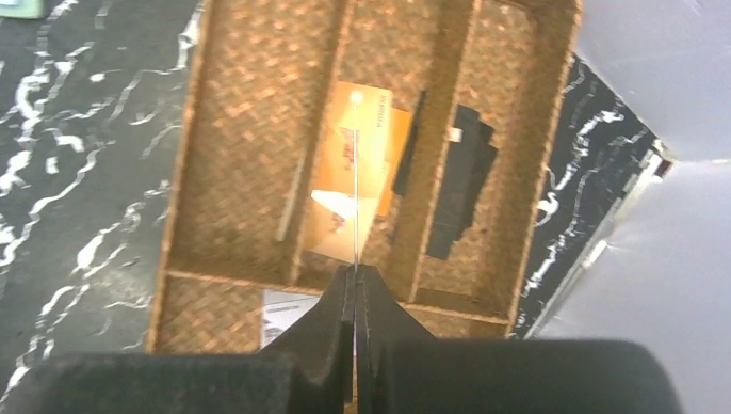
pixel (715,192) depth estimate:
0.397 metres.
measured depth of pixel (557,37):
0.355 metres.
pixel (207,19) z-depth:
0.276 metres.
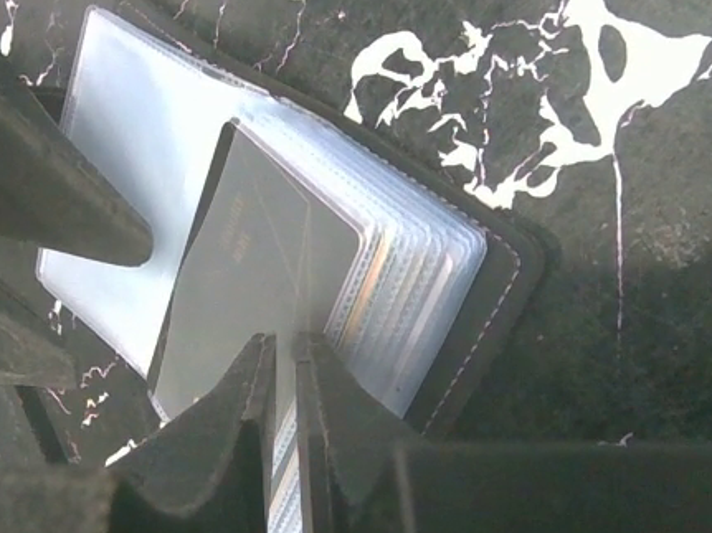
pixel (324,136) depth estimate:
0.162 metres.
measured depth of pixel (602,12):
0.129 metres.
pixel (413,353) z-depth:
0.148 metres.
